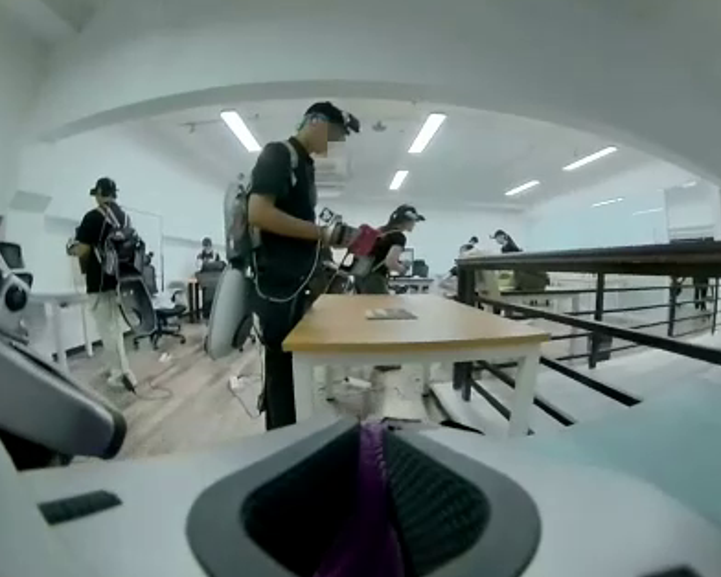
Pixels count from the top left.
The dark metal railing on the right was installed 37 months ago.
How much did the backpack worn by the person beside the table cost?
I can't tell what the backpack cost from a photo.
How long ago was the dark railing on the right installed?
37 months ago
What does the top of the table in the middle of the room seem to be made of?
Wood or wood laminate
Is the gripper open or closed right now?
I can't tell for sure whether the gripper is open or closed from this view.
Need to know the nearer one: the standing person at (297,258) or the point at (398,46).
standing person at (297,258)
